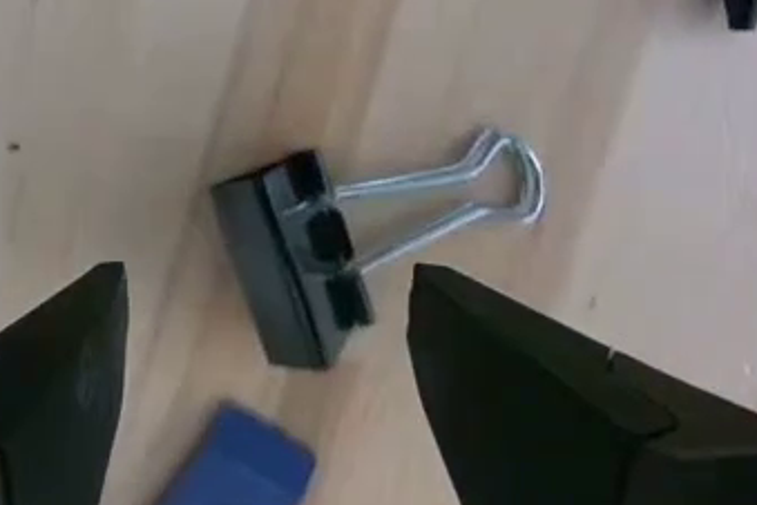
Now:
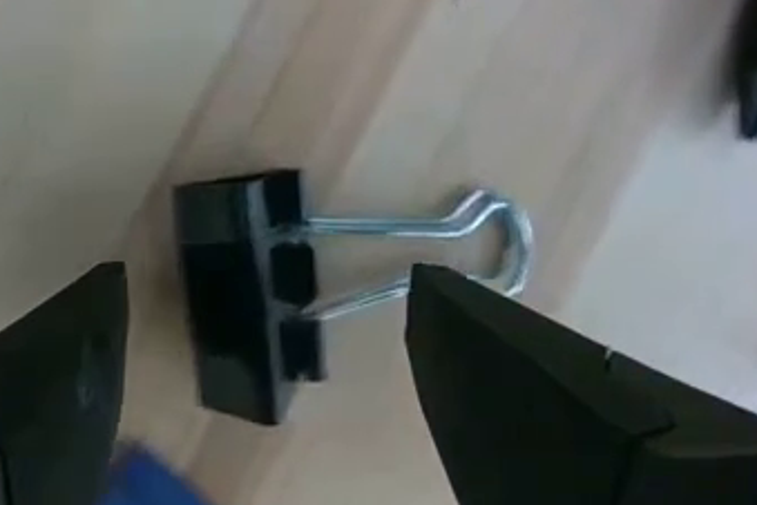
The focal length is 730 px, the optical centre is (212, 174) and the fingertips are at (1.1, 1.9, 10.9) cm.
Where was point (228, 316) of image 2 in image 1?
[273, 287]
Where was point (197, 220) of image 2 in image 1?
[233, 211]
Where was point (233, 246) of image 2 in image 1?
[267, 228]
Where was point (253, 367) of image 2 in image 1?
[307, 323]
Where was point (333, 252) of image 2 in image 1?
[361, 212]
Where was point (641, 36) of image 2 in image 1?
out of view
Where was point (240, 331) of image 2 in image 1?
[284, 298]
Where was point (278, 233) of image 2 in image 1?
[307, 207]
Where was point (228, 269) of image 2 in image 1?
[267, 248]
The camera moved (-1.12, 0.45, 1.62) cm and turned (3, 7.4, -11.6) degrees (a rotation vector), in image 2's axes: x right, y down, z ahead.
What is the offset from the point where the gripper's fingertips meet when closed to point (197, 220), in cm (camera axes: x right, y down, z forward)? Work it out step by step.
Match in image 1: (233, 211)
Lens distortion: small
Corrected for the turn = (233, 211) rotated by (-3, -7.4, 11.6) degrees = (127, 243)
Shift in x = 127 - 197 = -70 px
Pixels from centre = 127 - 212 = -85 px
Depth = (focal length × move right - pixels from centre × move ahead) / shift = (730 × (-1.12) - (-85) × 1.62) / (-70) = (-817.6 - (-137.7)) / (-70) = -679.9 / (-70) = 9.7 cm
Right of the camera = (x - centre x) × depth / focal length = (197 - 212) × 9.7 / 730 = -0.2 cm
Down from the camera = (y - centre y) × depth / focal length = (220 - 174) × 9.7 / 730 = 0.6 cm
Offset = (right, down, depth) - fingertips = (-0.2, 0.6, 9.7) - (1.1, 1.9, 10.9) = (-1.3, -1.3, -1.2) cm
Between the fingers? maybe
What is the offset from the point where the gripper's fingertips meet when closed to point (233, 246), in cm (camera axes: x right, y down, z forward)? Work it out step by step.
Match in image 1: (267, 228)
Lens distortion: small
Corrected for the turn = (267, 228) rotated by (-3, -7.4, 11.6) degrees = (157, 267)
Shift in x = 157 - 233 = -76 px
Pixels from centre = 157 - 212 = -55 px
Depth = (focal length × move right - pixels from centre × move ahead) / shift = (730 × (-1.12) - (-55) × 1.62) / (-76) = (-817.6 - (-89.1)) / (-76) = -728.5 / (-76) = 9.6 cm
Right of the camera = (x - centre x) × depth / focal length = (233 - 212) × 9.6 / 730 = 0.3 cm
Down from the camera = (y - centre y) × depth / focal length = (246 - 174) × 9.6 / 730 = 0.9 cm
Offset = (right, down, depth) - fingertips = (0.3, 0.9, 9.6) - (1.1, 1.9, 10.9) = (-0.8, -1.0, -1.3) cm
Between the fingers? maybe
